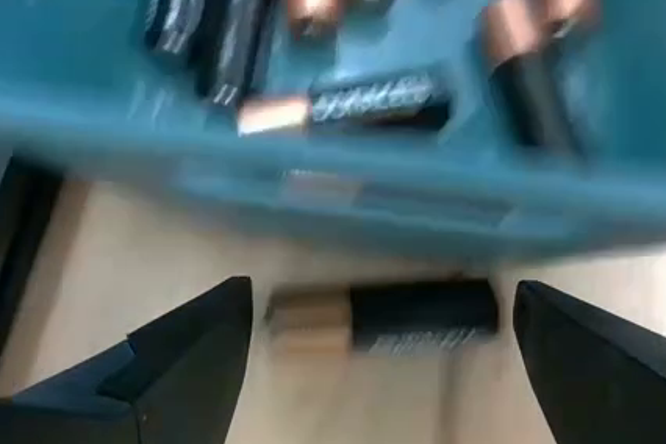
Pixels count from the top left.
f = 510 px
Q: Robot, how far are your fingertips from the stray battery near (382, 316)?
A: ~3 mm
